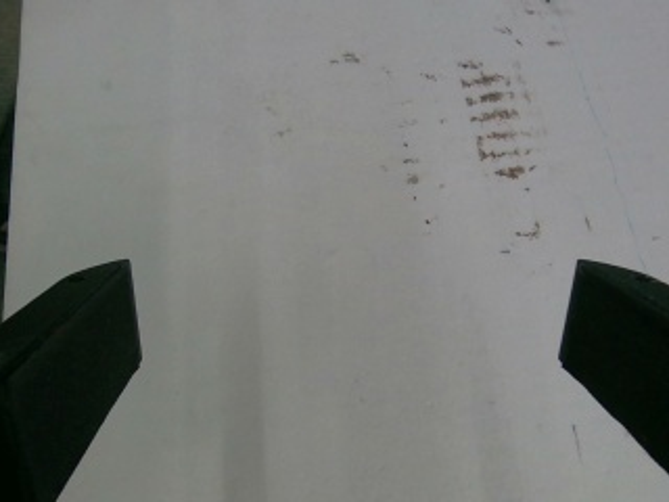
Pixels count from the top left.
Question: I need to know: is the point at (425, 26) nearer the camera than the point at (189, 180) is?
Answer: no

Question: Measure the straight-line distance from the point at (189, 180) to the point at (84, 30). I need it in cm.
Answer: approximately 9.5 centimeters

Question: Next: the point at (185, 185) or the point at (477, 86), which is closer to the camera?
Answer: the point at (185, 185)

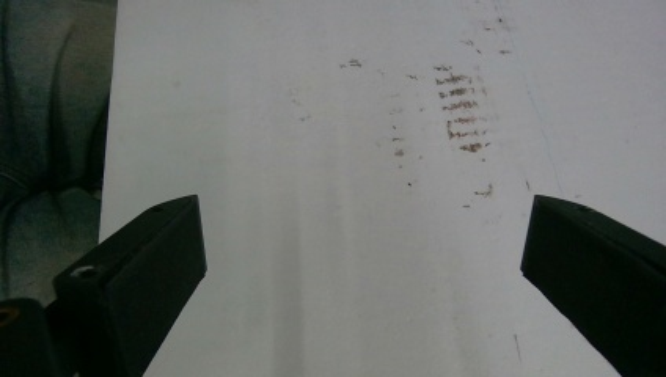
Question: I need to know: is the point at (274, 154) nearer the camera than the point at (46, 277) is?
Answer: yes

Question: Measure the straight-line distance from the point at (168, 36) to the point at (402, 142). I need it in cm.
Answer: approximately 17.5 centimeters

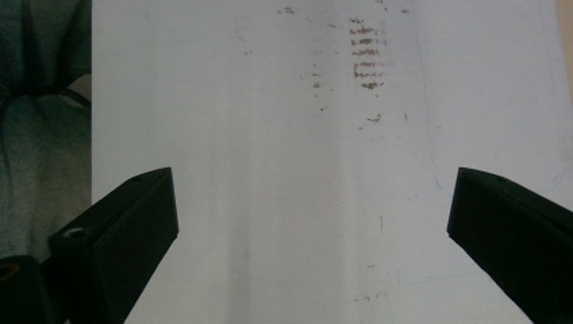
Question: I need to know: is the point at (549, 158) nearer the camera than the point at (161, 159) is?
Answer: no

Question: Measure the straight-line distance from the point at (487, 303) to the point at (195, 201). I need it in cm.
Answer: approximately 29.4 centimeters

